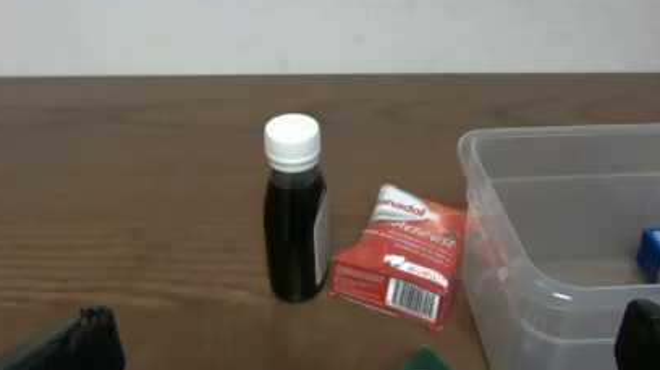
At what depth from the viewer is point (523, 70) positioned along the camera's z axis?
1.978 ft

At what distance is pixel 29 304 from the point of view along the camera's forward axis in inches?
13.26

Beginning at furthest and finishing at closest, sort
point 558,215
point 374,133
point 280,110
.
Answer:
point 280,110
point 374,133
point 558,215

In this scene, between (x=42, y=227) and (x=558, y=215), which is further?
(x=42, y=227)

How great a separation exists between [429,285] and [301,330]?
0.258 feet

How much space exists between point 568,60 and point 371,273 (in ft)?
1.41

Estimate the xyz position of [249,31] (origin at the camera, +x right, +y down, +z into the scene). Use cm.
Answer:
(-8.9, -17.3, 58.3)

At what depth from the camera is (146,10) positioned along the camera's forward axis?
571 mm

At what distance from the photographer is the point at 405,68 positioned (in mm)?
605

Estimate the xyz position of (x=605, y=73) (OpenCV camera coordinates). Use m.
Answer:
(0.330, -0.133, 0.601)

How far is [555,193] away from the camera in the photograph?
315 millimetres

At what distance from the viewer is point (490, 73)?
0.61 metres

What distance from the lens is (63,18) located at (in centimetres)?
57.9

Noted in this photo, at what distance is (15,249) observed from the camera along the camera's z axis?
1.240 ft

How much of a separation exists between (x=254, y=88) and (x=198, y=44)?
83mm

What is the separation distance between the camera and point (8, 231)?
1.296 ft

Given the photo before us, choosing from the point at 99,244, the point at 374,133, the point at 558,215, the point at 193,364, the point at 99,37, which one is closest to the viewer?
the point at 193,364

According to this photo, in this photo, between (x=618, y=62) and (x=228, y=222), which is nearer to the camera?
(x=228, y=222)

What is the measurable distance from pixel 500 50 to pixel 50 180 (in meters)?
0.48

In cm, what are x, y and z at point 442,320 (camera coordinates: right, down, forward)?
(6.6, 7.8, 30.9)

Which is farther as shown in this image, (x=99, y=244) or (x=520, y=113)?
(x=520, y=113)

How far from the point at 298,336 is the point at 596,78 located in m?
0.48
